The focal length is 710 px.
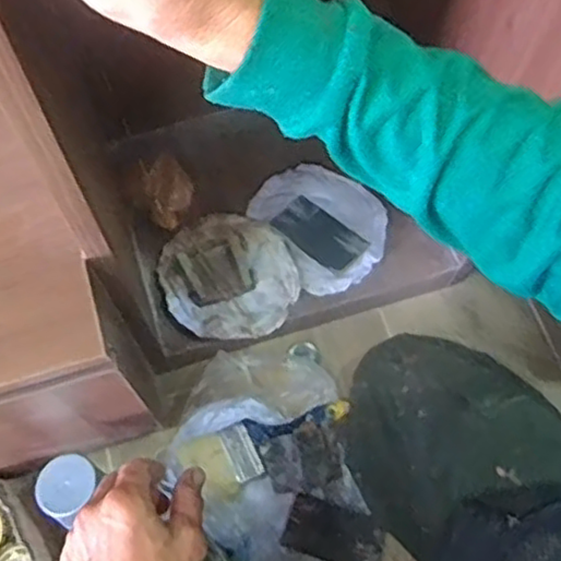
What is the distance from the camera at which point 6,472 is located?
0.844 meters

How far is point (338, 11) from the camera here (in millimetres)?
324

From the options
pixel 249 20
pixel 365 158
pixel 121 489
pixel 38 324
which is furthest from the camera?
pixel 38 324

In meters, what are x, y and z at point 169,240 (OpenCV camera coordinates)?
(-0.154, -0.055, 0.977)

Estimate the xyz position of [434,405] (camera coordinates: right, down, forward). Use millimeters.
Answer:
(163, 132, 762)

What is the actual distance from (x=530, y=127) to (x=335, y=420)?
62.6 cm

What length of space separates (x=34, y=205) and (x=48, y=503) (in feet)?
1.048

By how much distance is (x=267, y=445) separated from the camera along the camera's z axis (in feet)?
2.927

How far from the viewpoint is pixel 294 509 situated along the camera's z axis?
89.3 centimetres

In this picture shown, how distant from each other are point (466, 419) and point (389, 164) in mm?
441

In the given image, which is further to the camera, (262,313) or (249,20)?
(262,313)

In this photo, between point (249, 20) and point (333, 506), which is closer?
point (249, 20)

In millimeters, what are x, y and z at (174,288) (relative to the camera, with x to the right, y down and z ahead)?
(-142, 11, 936)

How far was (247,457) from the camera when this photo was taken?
911 mm

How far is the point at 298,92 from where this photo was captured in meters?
0.310

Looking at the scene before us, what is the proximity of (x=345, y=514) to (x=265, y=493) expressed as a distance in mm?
103

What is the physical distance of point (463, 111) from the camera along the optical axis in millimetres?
333

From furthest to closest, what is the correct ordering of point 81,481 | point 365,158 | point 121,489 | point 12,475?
point 12,475, point 81,481, point 121,489, point 365,158

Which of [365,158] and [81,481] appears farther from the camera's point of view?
[81,481]

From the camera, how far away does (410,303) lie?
3.394ft

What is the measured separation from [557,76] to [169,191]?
531mm

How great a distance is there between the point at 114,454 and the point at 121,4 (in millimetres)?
775

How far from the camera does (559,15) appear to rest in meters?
0.592
